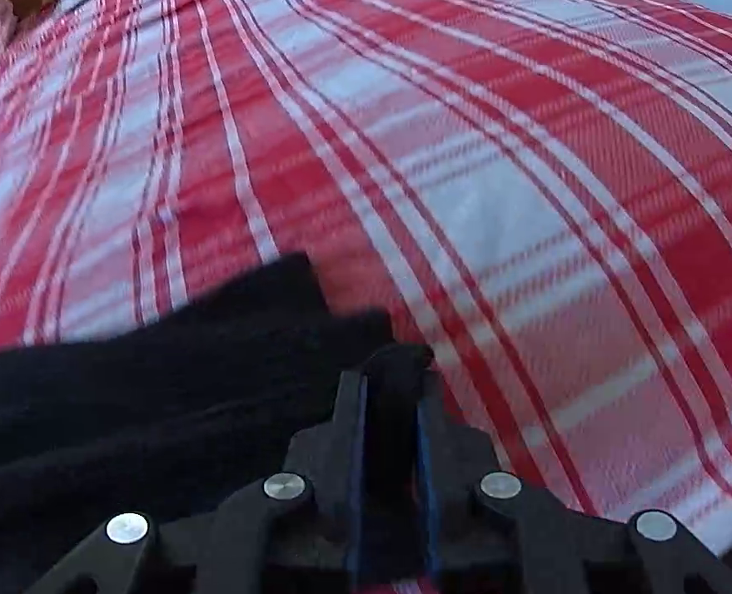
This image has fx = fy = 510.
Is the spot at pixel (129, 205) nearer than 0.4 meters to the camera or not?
yes
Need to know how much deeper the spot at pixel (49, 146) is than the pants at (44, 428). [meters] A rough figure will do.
by 0.29 meters
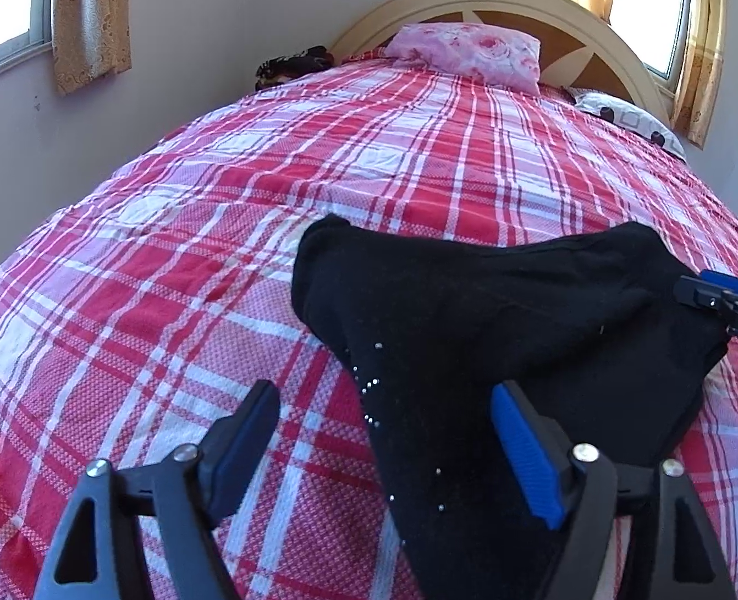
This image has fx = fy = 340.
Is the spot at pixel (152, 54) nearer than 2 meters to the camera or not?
yes
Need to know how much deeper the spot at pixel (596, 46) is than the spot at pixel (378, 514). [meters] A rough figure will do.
by 0.87 meters
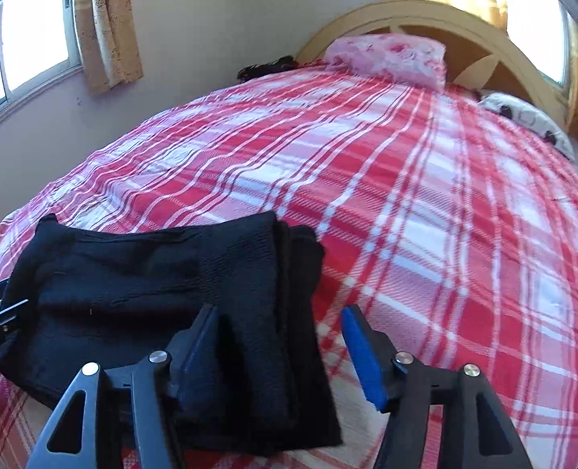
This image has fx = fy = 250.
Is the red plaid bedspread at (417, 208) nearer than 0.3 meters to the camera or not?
yes
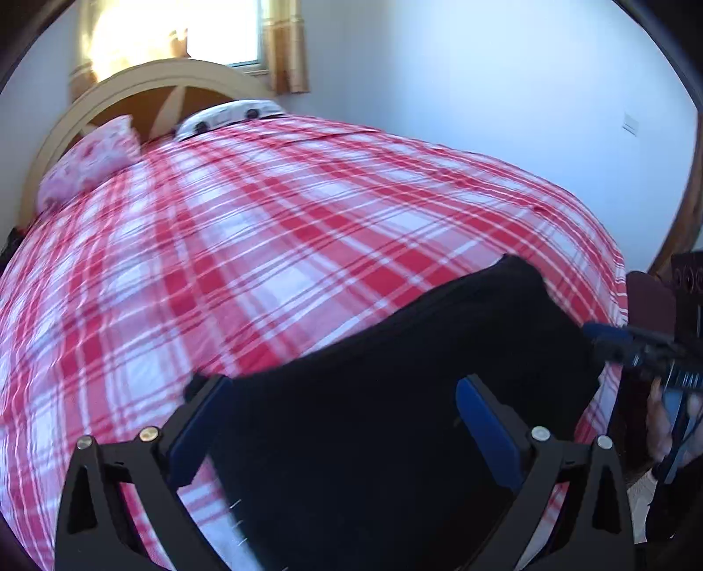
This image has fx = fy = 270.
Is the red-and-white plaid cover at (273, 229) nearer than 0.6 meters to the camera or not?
yes
